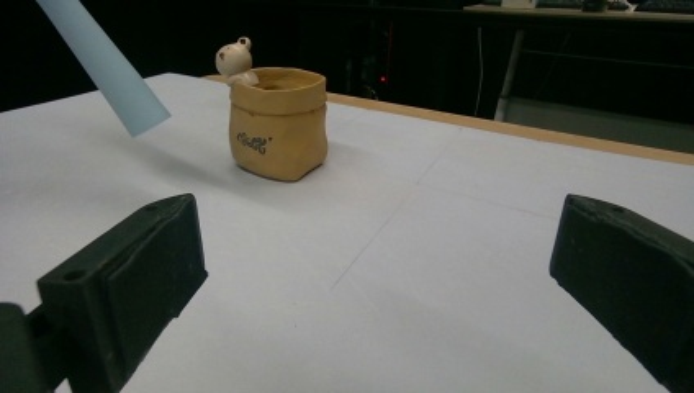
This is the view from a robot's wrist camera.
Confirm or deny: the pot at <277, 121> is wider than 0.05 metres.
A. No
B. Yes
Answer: B
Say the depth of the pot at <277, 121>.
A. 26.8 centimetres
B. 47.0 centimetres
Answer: A
